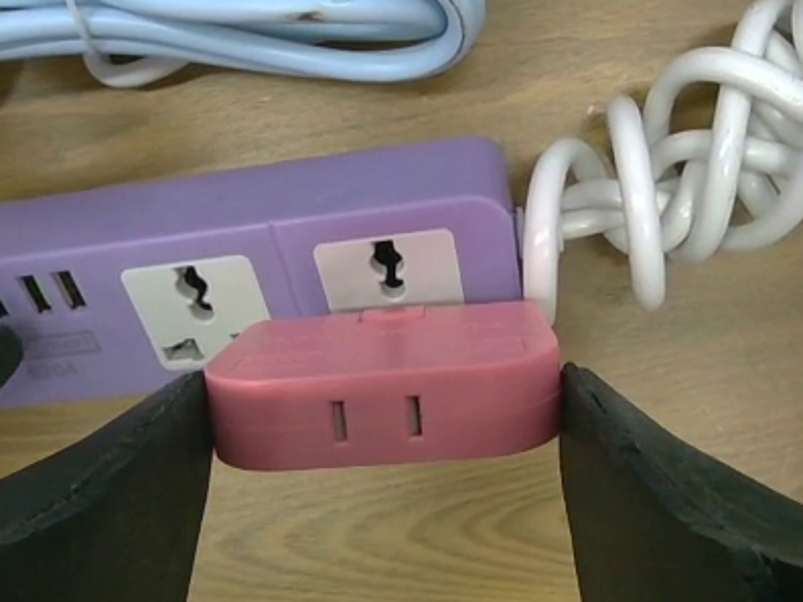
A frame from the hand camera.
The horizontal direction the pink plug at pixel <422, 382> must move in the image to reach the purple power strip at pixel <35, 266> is left.
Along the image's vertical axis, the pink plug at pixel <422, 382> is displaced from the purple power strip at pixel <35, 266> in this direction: down.
